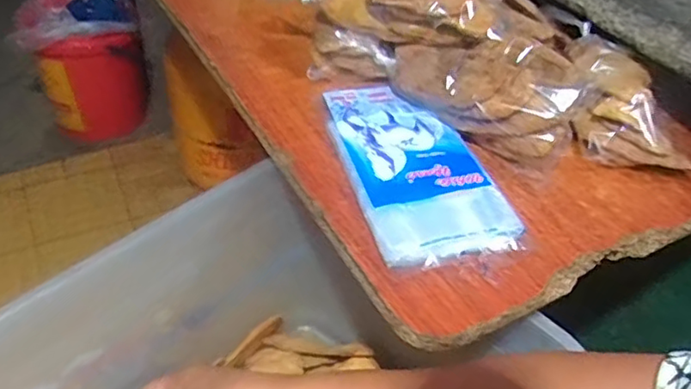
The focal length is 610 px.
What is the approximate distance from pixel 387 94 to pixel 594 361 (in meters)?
0.285

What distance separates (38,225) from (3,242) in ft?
0.257

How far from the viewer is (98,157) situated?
4.957ft

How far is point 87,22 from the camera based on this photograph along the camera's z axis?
1485 millimetres

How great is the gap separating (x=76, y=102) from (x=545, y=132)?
1.427 m

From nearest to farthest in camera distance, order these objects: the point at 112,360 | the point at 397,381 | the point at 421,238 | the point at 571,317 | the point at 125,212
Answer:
the point at 397,381 → the point at 421,238 → the point at 112,360 → the point at 571,317 → the point at 125,212

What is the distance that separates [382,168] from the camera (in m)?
0.462

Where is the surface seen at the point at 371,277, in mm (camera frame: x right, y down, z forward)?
(18, 55, 406)

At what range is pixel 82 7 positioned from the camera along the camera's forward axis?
4.906ft

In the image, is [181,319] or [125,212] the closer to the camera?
[181,319]

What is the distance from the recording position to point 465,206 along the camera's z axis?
1.446 ft

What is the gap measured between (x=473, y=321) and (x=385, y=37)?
286mm

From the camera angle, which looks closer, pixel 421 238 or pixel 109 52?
pixel 421 238

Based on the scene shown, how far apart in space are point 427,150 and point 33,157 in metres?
1.509

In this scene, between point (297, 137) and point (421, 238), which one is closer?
point (421, 238)

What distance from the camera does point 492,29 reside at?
0.525m

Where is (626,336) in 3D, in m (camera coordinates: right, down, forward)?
(0.375, 0.189, 0.808)

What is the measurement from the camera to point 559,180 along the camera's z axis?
1.593 ft

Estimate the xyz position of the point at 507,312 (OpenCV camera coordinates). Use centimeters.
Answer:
(10.4, 7.6, 39.1)

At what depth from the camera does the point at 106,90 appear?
1.574 metres

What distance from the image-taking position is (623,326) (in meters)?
0.805

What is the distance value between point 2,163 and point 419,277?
163.9 cm

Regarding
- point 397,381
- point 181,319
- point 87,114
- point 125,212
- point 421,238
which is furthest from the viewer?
point 87,114
